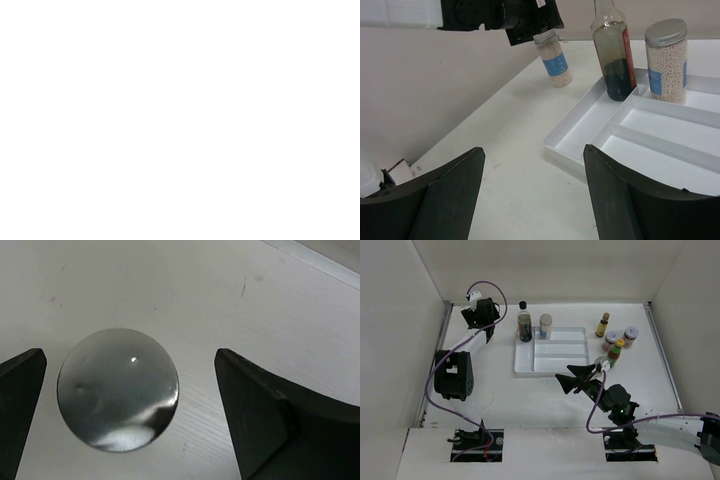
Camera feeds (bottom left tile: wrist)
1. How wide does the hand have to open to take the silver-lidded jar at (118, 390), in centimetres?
Somewhere near 5.6 centimetres.
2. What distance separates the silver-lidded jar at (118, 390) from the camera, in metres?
Roughly 0.139 metres from the viewpoint.
